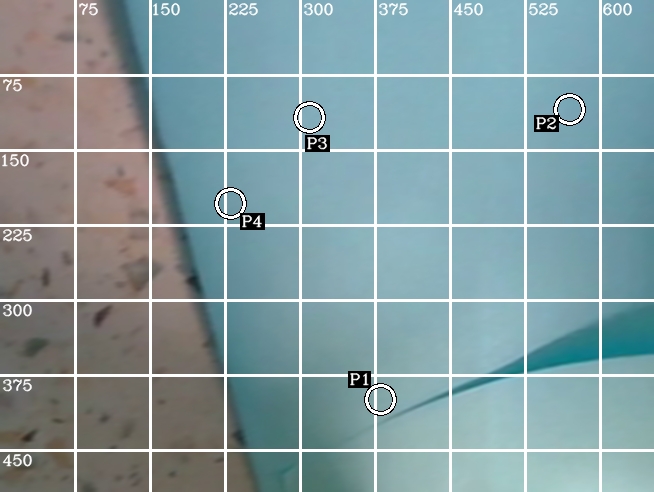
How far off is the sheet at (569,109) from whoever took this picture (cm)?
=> 8.7
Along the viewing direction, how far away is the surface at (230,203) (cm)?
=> 7.7
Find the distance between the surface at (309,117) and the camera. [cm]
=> 7.8
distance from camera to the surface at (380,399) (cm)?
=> 8.7
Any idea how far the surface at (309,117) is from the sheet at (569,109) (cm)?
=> 2.9
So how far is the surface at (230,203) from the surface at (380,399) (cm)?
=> 2.7
